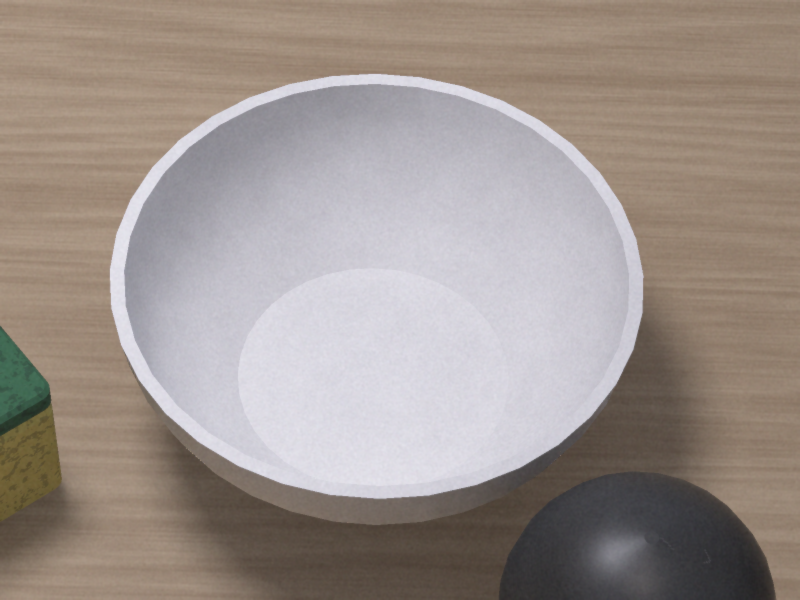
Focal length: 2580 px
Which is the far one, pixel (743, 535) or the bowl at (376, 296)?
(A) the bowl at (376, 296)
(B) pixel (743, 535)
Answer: (A) the bowl at (376, 296)
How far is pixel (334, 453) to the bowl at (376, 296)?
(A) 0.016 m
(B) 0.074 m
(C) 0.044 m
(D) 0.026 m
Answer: (C) 0.044 m
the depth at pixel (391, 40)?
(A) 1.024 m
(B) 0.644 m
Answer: (B) 0.644 m
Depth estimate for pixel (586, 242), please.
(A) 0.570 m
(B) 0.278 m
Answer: (A) 0.570 m
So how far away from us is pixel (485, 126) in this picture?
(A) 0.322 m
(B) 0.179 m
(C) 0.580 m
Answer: (C) 0.580 m
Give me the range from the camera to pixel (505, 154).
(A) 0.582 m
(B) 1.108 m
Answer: (A) 0.582 m
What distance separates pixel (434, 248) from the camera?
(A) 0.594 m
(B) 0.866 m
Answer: (A) 0.594 m
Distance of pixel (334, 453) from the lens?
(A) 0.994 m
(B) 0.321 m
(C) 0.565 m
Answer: (C) 0.565 m
